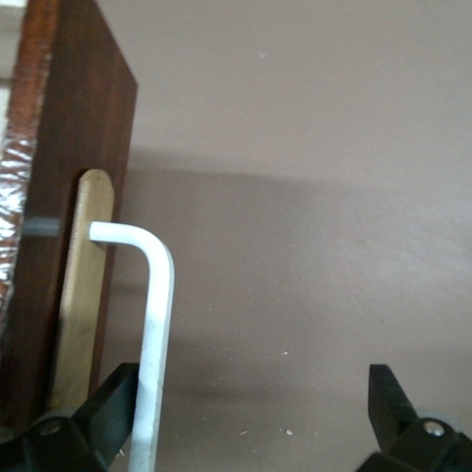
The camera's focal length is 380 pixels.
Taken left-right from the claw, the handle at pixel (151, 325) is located 36 millimetres left.
